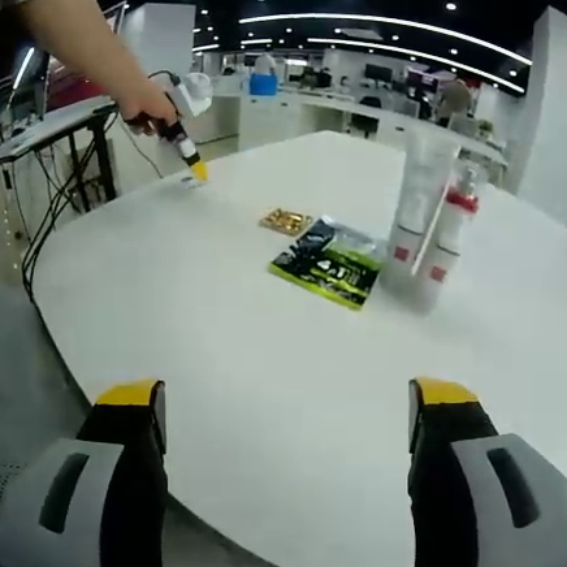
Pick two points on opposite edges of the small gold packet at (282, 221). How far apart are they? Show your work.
Physical span ≈ 6.8 cm
Edges: (264, 216), (305, 227)
Span in pixels = √((305 - 264)² + (227 - 216)²) = 42 px
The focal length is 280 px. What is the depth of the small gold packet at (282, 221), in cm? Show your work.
Depth = focal length · physical span / span in pixels = 280 · 6.8 / 42 = 45.3 cm
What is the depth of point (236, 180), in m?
0.551
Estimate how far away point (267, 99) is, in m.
2.552
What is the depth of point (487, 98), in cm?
371.1
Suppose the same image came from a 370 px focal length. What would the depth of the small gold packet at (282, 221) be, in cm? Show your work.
Depth = focal length · physical span / span in pixels = 370 · 6.8 / 42 = 59.9 cm
